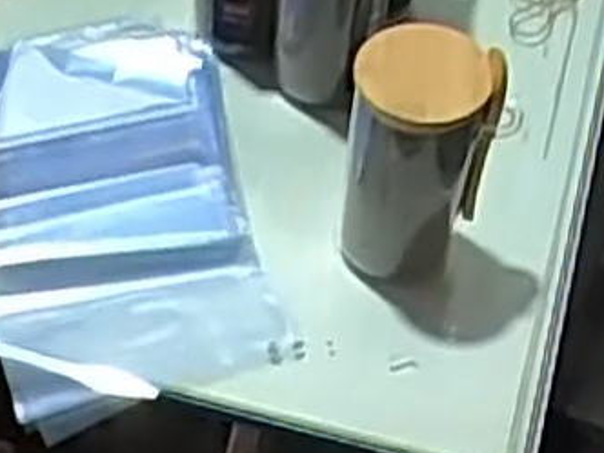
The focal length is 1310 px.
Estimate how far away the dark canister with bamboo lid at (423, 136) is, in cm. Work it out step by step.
Edge pixels: (428, 21), (408, 283)
Physical span ≈ 14.3 cm
Span in pixels = sqrt((428 - 408)^2 + (283 - 21)^2) = 263 px
Depth = focal length * physical span / span in pixels = 1310 * 14.3 / 263 = 71.2 cm
